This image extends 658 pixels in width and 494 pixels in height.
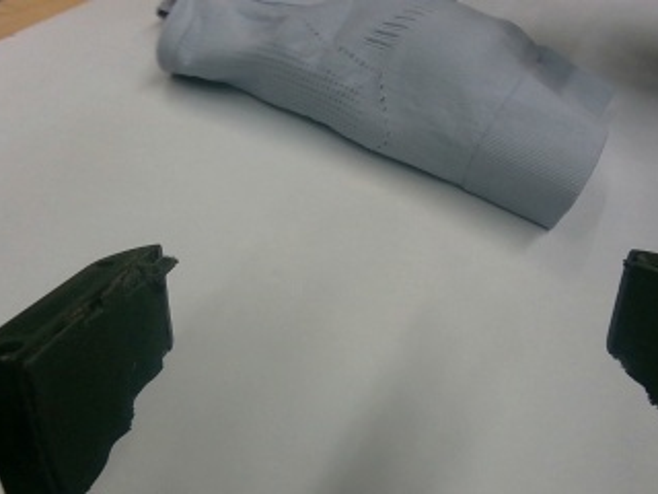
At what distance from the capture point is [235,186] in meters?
0.258

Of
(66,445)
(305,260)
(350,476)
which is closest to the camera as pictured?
(66,445)

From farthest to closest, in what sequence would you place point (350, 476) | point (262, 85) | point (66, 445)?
1. point (262, 85)
2. point (350, 476)
3. point (66, 445)

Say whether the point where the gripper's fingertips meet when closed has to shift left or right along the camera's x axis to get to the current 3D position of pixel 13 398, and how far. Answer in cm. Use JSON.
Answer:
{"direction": "left", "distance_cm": 5.4}

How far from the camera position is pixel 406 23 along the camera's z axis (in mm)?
255

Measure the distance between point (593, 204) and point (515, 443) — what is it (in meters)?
0.156

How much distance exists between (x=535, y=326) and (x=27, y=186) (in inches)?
10.93

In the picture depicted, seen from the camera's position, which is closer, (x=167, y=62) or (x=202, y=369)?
(x=202, y=369)

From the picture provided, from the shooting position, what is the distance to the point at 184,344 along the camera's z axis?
0.198 m

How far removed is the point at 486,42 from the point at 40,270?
0.265 meters

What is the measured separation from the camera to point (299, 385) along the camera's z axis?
18.8 cm

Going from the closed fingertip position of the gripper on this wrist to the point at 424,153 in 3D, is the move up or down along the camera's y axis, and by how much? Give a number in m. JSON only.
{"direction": "up", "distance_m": 0.060}

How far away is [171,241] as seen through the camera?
0.232 meters

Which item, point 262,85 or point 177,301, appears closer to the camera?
point 177,301

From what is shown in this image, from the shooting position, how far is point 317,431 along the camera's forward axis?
17.7 cm

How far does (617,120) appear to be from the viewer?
1.010ft

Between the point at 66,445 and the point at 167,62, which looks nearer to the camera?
the point at 66,445

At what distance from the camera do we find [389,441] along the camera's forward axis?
0.175m

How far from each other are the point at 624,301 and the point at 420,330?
0.128 metres

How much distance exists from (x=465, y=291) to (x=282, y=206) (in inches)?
4.23

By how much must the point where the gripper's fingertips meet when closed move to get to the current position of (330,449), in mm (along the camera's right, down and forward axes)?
(-14, 71, 60)

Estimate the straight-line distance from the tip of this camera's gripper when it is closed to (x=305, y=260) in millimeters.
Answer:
117

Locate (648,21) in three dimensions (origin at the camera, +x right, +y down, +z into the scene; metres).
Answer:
(0.297, -0.209, 0.399)

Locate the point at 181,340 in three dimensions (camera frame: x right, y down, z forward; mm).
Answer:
(-65, 41, 199)

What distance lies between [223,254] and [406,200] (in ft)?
0.346

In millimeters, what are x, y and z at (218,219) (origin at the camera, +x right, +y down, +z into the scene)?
(-59, -15, 242)

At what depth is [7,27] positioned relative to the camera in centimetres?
38.6
